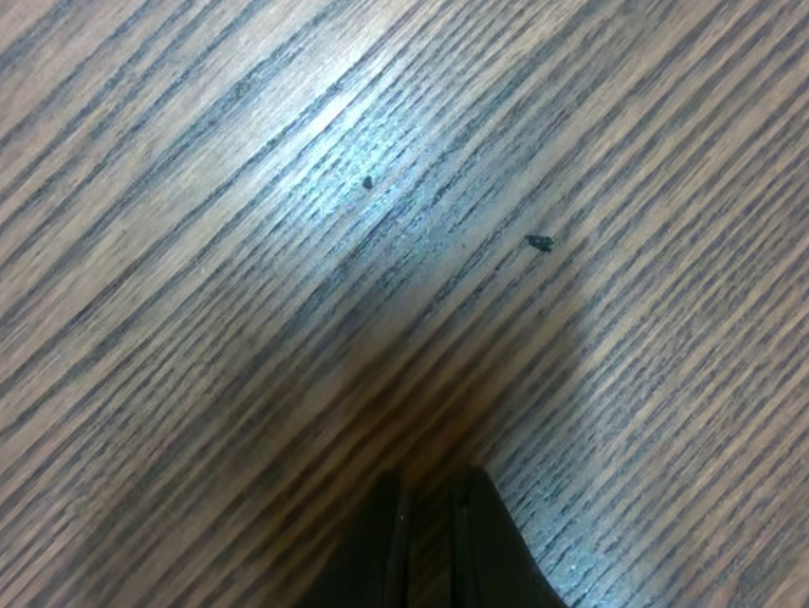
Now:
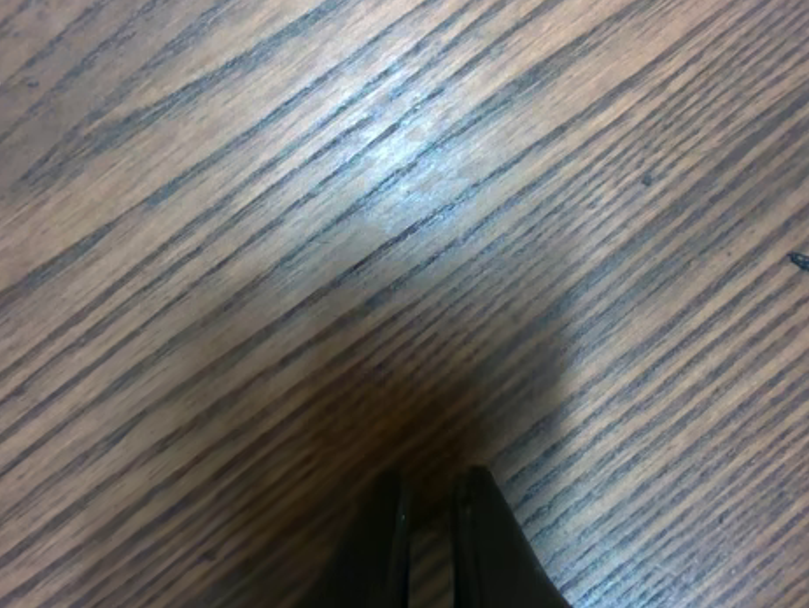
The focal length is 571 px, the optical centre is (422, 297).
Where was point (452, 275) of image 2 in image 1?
[181, 308]
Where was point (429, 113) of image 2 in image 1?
[134, 147]
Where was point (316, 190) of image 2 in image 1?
[28, 242]
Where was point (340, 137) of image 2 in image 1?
[46, 185]
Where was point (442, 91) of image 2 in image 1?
[144, 123]
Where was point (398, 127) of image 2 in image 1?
[104, 165]
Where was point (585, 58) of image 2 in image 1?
[288, 67]
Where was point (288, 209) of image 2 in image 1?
[2, 265]
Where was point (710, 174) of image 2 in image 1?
[433, 166]
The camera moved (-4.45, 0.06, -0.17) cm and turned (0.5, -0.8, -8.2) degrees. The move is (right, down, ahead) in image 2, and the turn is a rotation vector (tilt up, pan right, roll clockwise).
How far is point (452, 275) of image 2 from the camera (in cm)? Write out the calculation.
Same point in image 1: (181, 308)
Lens distortion: small
Without the rotation = (181, 308) rotated by (-0.5, 0.8, 8.2) degrees = (191, 279)
Parallax in x = 191 - 452 = -261 px
Pixels from centre = 191 - 422 = -231 px
Depth = (focal length × move right - pixels from centre × move ahead) / parallax = (571 × (-4.45) - (-231) × (-0.17)) / (-261) = (-2540.95 - 39.27) / (-261) = -2580.22 / (-261) = 9.9 cm
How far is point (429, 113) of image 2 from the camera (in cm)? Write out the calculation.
Same point in image 1: (134, 147)
Lens distortion: small
Without the rotation = (134, 147) rotated by (-0.5, 0.8, 8.2) degrees = (168, 115)
Parallax in x = 168 - 429 = -261 px
Pixels from centre = 168 - 422 = -254 px
Depth = (focal length × move right - pixels from centre × move ahead) / parallax = (571 × (-4.45) - (-254) × (-0.17)) / (-261) = (-2540.95 - 43.18) / (-261) = -2584.13 / (-261) = 9.9 cm
